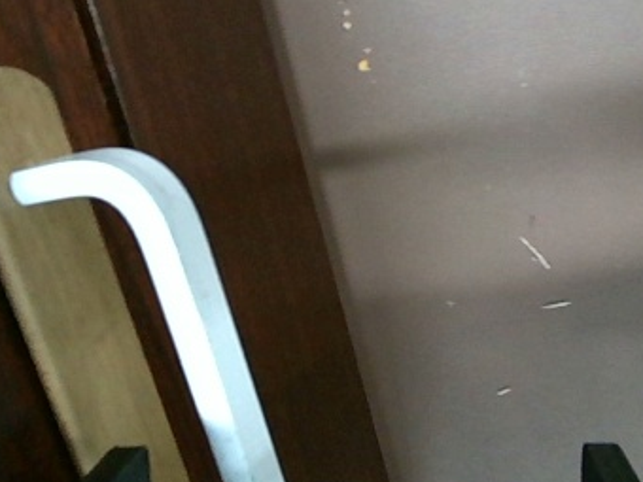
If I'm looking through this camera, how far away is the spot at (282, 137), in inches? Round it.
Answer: Approx. 11 inches.
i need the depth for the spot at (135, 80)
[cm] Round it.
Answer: Approx. 20 centimeters.
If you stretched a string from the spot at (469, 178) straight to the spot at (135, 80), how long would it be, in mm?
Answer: Approx. 140 millimeters.
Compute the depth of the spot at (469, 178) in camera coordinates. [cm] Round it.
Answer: Approx. 29 centimeters.
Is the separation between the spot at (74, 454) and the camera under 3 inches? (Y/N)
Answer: N.
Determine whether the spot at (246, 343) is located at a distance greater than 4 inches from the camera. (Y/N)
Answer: Y.
